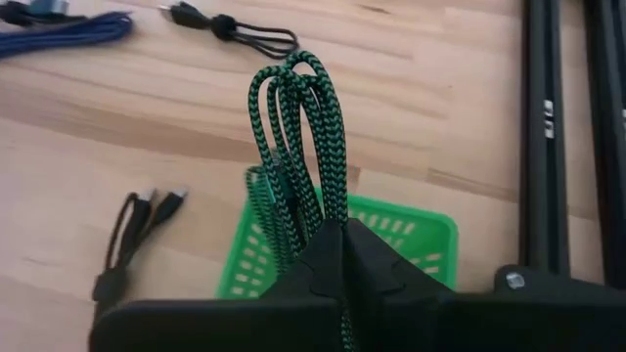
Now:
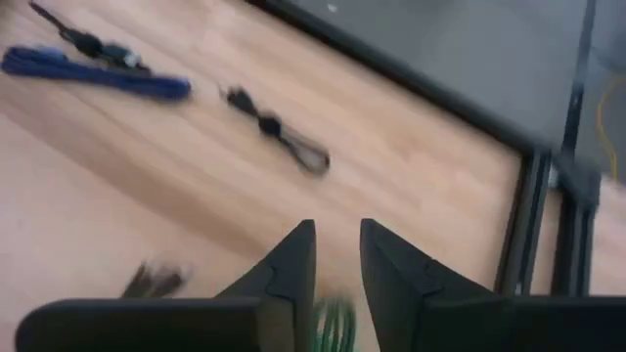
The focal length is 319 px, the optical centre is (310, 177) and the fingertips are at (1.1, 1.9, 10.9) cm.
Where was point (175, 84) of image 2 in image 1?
[112, 21]
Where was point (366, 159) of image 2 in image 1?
[337, 30]
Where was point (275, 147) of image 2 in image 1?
[239, 49]
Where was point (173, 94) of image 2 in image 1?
[119, 34]
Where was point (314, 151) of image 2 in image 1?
[279, 41]
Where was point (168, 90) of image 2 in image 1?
[112, 32]
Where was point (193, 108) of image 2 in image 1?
[144, 40]
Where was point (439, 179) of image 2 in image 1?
[428, 23]
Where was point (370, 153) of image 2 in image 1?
[340, 22]
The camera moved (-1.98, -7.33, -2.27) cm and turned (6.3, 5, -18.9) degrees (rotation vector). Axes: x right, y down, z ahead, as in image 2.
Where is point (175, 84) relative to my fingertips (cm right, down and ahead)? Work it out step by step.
In image 1: (112, 21)
Lens distortion: small
Corrected for the turn = (112, 21) rotated by (-6.3, -5, 18.9) degrees = (141, -3)
Parallax in y = -3 - 84 = -87 px
Pixels from centre = -3 - 177 = -180 px
Depth = (focal length * move down - pixels from centre * move ahead) / parallax = (319 * (-7.33) - (-180) * (-2.27)) / (-87) = (-2338.27 - 408.6) / (-87) = -2746.87 / (-87) = 31.6 cm
Right of the camera = (x - centre x) * depth / focal length = (175 - 310) * 31.6 / 319 = -13.4 cm
Down from the camera = (y - centre y) * depth / focal length = (84 - 177) * 31.6 / 319 = -9.2 cm
Offset = (right, down, depth) - fingertips = (-13.4, -9.2, 31.6) - (1.1, 1.9, 10.9) = (-14.5, -11.1, 20.7) cm
Is that point where the fingertips would close? no
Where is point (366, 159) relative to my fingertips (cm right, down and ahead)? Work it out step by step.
In image 1: (337, 30)
Lens distortion: small
Corrected for the turn = (337, 30) rotated by (-6.3, -5, 18.9) degrees = (347, 82)
Parallax in y = 82 - 159 = -77 px
Pixels from centre = 82 - 177 = -95 px
Depth = (focal length * move down - pixels from centre * move ahead) / parallax = (319 * (-7.33) - (-95) * (-2.27)) / (-77) = (-2338.27 - 215.65) / (-77) = -2553.92 / (-77) = 33.2 cm
Right of the camera = (x - centre x) * depth / focal length = (366 - 310) * 33.2 / 319 = 5.8 cm
Down from the camera = (y - centre y) * depth / focal length = (159 - 177) * 33.2 / 319 = -1.9 cm
Offset = (right, down, depth) - fingertips = (5.8, -1.9, 33.2) - (1.1, 1.9, 10.9) = (4.7, -3.8, 22.3) cm
Is that point where the fingertips would close? no
